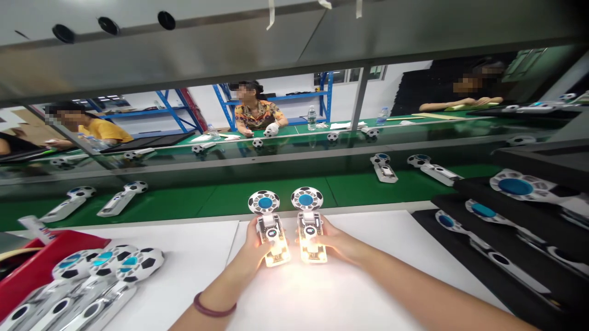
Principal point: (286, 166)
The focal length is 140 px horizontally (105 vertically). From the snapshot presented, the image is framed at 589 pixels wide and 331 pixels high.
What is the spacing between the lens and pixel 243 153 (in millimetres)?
3872

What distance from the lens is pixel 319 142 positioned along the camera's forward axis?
132.9 cm

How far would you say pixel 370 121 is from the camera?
47.72 inches

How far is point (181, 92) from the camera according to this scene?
116.50 inches

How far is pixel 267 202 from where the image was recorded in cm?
28.4

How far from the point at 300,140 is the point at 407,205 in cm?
99.5

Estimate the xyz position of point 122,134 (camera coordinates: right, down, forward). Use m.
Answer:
(-1.719, -0.440, 1.522)

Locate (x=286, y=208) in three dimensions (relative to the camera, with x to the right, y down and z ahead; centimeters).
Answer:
(0.3, 16.3, 41.8)

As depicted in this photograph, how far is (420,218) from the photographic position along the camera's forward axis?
0.33 metres

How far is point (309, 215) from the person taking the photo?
287 mm

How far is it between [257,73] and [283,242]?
1169 millimetres

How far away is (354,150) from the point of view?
2.373ft

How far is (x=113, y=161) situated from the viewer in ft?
4.21

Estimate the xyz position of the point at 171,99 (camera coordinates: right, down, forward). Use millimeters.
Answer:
(-2285, -1776, 2900)
